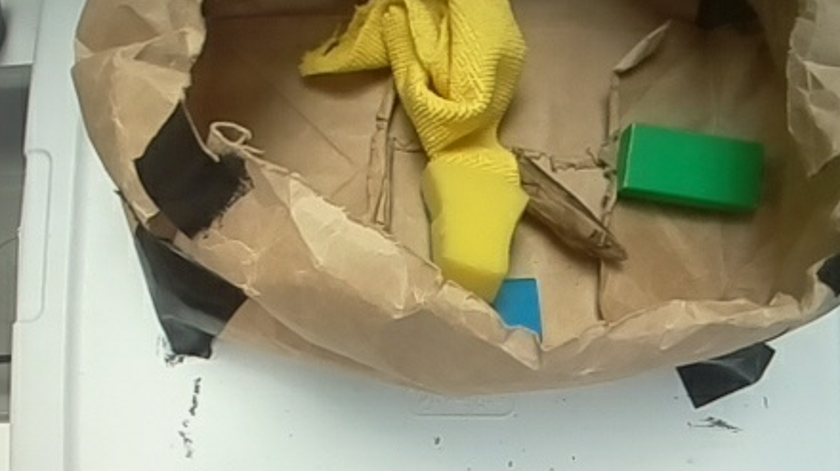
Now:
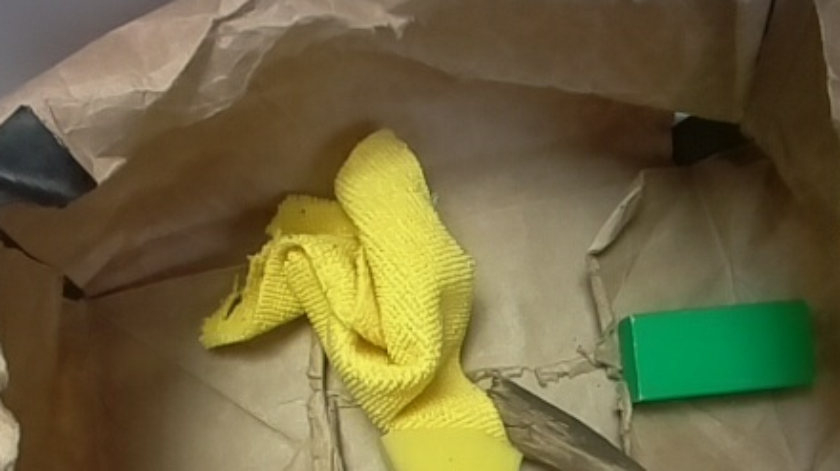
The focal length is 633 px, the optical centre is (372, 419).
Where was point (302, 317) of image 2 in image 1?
[384, 68]
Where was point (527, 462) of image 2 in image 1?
[529, 216]
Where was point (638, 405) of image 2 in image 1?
[621, 195]
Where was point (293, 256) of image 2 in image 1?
[393, 9]
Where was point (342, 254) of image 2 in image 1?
[431, 16]
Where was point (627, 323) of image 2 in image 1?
[629, 129]
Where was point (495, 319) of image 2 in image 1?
[529, 111]
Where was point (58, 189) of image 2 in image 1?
out of view
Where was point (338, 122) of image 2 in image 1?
out of view
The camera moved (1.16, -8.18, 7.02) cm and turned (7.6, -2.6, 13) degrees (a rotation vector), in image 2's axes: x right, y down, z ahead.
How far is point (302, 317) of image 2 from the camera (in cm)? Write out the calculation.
Match in image 1: (384, 68)
Lens distortion: small
Without the rotation = (384, 68) rotated by (-7.6, 2.6, -13) degrees = (346, 173)
Shift in y = 173 − 317 = -144 px
Pixels from centre = 173 − 419 = -246 px
Depth = (focal length × move down − pixels from centre × move ahead) / shift = (633 × (-8.18) − (-246) × 7.02) / (-144) = (-5177.94 − (-1726.92)) / (-144) = -3451.02 / (-144) = 24.0 cm
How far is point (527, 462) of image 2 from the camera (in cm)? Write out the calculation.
Match in image 1: (529, 216)
Lens distortion: small
Without the rotation = (529, 216) rotated by (-7.6, 2.6, -13) degrees = (514, 271)
Shift in y = 271 − 462 = -191 px
Pixels from centre = 271 − 419 = -148 px
Depth = (focal length × move down − pixels from centre × move ahead) / shift = (633 × (-8.18) − (-148) × 7.02) / (-191) = (-5177.94 − (-1038.96)) / (-191) = -4138.98 / (-191) = 21.7 cm
